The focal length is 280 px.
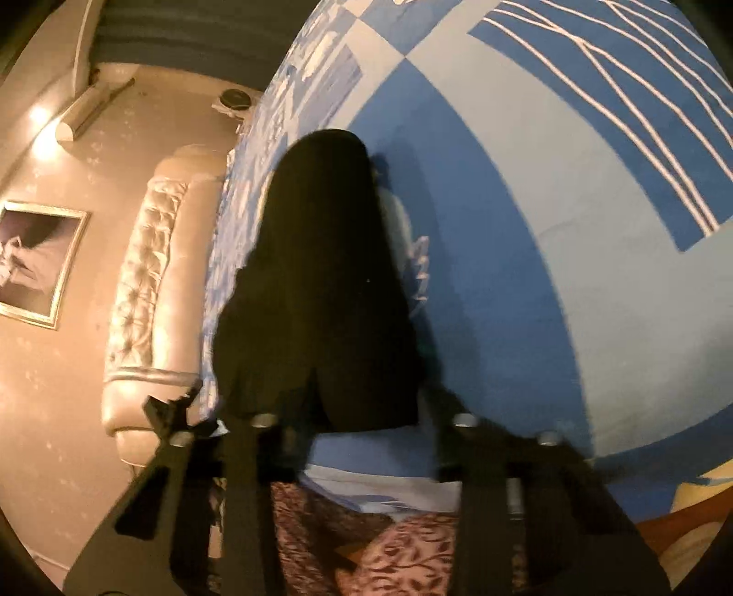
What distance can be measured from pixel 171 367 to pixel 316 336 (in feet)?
4.178

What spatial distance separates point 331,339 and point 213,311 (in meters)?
1.025

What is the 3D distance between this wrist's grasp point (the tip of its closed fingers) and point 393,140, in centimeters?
13.3

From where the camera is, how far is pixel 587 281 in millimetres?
64

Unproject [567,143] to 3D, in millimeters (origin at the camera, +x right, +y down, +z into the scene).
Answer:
(69, -53, 68)

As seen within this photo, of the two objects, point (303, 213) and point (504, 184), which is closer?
point (504, 184)

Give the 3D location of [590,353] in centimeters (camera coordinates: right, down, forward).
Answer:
(6.5, 1.7, 6.1)

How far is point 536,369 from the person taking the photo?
0.248ft

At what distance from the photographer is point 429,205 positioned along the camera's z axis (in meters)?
0.123

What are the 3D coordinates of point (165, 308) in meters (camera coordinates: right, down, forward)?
(-0.983, 0.059, 1.116)

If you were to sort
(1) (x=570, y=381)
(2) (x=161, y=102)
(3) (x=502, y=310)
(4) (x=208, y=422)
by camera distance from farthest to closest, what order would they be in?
(2) (x=161, y=102)
(4) (x=208, y=422)
(3) (x=502, y=310)
(1) (x=570, y=381)

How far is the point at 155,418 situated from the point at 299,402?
1.428ft

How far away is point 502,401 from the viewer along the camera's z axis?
0.084 m

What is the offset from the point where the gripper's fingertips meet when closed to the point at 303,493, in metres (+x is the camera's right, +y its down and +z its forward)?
(-0.099, 0.267, 0.219)

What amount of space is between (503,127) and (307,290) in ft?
0.362

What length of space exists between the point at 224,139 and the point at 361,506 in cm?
264.8

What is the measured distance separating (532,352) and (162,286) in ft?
5.027

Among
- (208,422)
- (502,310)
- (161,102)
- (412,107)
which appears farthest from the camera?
(161,102)

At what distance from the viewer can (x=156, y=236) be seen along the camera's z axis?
1.252m

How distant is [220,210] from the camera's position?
1373 millimetres

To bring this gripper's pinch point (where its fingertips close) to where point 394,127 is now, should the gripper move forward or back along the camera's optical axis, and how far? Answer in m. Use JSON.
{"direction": "forward", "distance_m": 0.023}

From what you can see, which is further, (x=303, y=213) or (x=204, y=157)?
(x=204, y=157)

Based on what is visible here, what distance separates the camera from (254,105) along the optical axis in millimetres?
2090

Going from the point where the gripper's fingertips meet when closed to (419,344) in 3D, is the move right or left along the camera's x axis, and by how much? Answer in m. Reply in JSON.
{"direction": "right", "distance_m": 0.022}

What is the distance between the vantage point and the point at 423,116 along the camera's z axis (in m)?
0.131

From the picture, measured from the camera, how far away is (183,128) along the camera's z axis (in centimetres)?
179.2

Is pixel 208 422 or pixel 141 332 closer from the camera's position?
pixel 208 422
